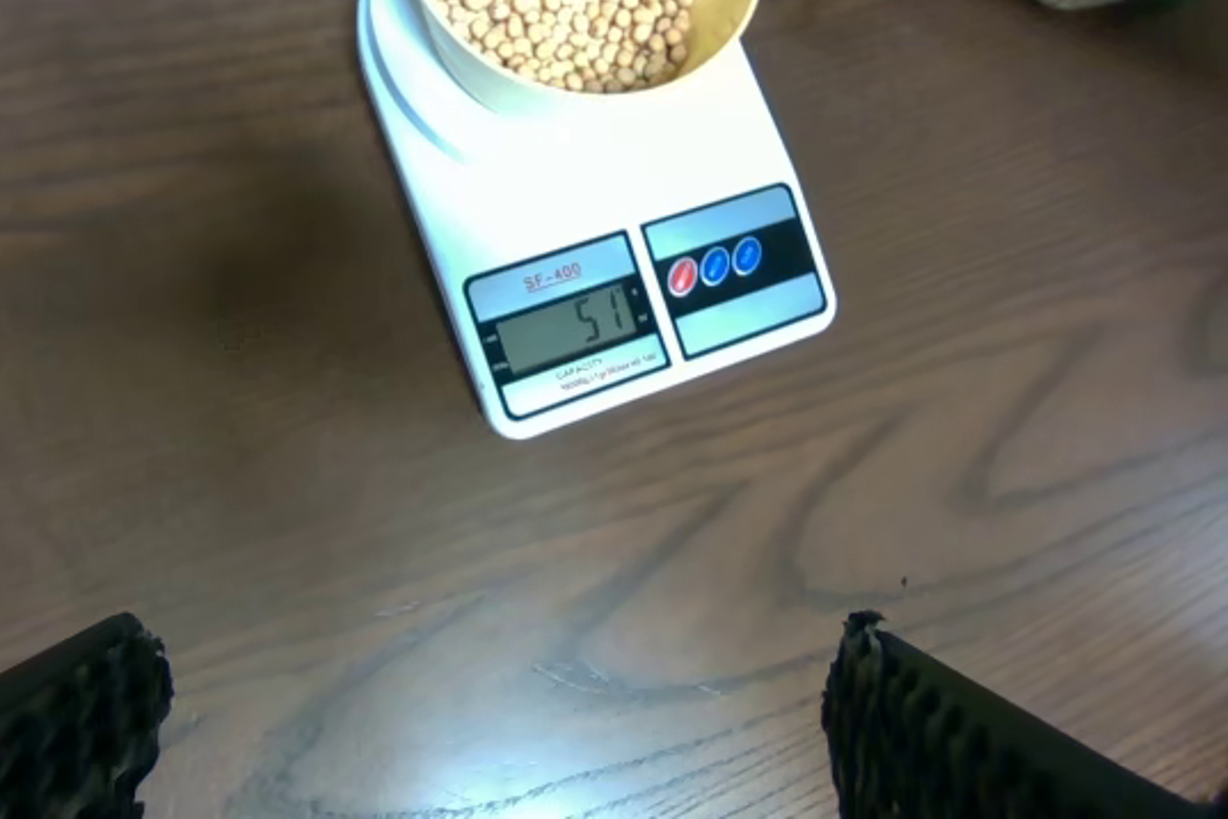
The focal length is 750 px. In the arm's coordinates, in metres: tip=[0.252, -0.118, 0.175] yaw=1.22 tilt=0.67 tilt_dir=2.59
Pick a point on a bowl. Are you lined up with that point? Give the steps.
Bowl: pixel (504, 90)
Going straight down, the gripper lands at: (423, 596)
Gap right in the picture ~ 0.016 m
Gap up in the picture ~ 0.158 m
Picture right, in the arm's axes = (cos(yaw), sin(yaw)) = (cos(1.22), sin(1.22)) = (0.344, 0.939)
Picture up, in the arm's axes = (-sin(yaw), cos(yaw)) = (-0.939, 0.344)
Move = gap right * picture right + gap up * picture up = 0.016 * (0.344, 0.939) + 0.158 * (-0.939, 0.344) = (-0.143, 0.069) m
Target = tip + move = (0.252, -0.118) + (-0.143, 0.069) = (0.109, -0.049) m
Distance to move = sqrt((-0.143)**2 + 0.069**2) = 0.159 m
Lined up (within 0.02 m)? 0.159 >= 0.02, so no
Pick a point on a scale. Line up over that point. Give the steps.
Scale: pixel (616, 220)
Going straight down, the gripper lands at: (423, 596)
Gap right in the picture ~ 0.067 m
Gap up in the picture ~ 0.141 m
Picture right, in the arm's axes = (cos(yaw), sin(yaw)) = (cos(1.22), sin(1.22)) = (0.344, 0.939)
Picture up, in the arm's axes = (-sin(yaw), cos(yaw)) = (-0.939, 0.344)
Move = gap right * picture right + gap up * picture up = 0.067 * (0.344, 0.939) + 0.141 * (-0.939, 0.344) = (-0.109, 0.111) m
Target = tip + move = (0.252, -0.118) + (-0.109, 0.111) = (0.143, -0.007) m
Distance to move = sqrt((-0.109)**2 + 0.111**2) = 0.156 m
Lined up to begin with (within 0.02 m)? 0.156 >= 0.02, so no
